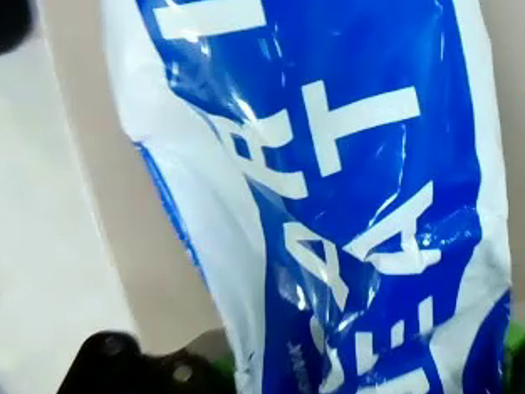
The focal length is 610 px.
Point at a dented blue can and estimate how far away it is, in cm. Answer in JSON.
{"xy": [317, 175], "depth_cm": 9.2}
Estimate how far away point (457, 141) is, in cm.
9.4
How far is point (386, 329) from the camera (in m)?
0.098
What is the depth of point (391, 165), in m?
0.092
